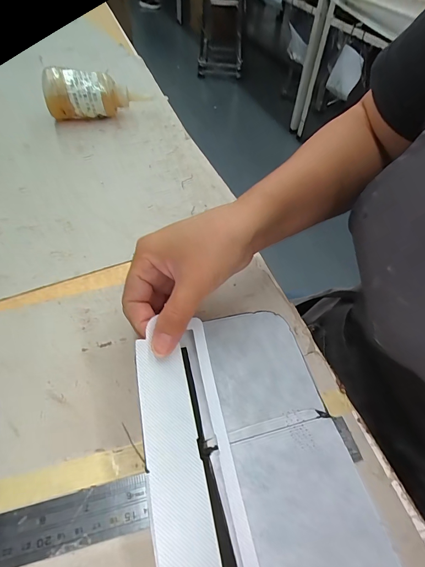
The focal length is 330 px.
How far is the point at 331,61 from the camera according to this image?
149.6cm

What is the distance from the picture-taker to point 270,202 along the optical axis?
0.246m

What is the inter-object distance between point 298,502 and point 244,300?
6.10 inches

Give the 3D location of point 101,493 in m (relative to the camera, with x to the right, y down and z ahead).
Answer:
(-0.070, 0.133, 0.208)

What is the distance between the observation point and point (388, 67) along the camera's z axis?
0.925ft

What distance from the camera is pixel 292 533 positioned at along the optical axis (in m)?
0.195

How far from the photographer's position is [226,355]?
0.866 ft

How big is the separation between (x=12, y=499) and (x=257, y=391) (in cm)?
17.2

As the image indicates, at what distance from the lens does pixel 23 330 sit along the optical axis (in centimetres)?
27.6

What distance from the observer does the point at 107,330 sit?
0.278 m

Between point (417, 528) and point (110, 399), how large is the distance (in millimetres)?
213

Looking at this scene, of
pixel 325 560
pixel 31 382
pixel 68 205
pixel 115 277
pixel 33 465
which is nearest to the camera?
pixel 325 560

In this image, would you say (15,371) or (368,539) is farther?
(15,371)

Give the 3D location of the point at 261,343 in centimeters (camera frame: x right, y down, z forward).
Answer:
(4.1, 5.0, 27.1)

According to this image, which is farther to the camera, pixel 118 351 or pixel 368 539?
pixel 118 351

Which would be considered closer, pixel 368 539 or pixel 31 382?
pixel 368 539

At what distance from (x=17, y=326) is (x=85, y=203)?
15.6 centimetres

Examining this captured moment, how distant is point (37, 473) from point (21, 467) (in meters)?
0.012

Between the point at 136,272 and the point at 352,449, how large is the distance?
0.624 feet

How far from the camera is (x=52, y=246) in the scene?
0.329 meters

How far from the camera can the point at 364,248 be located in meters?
0.263

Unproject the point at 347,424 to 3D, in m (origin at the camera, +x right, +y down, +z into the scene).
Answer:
(0.096, 0.100, 0.233)

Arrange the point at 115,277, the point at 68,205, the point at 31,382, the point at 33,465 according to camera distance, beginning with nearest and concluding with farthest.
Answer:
the point at 33,465 → the point at 31,382 → the point at 115,277 → the point at 68,205
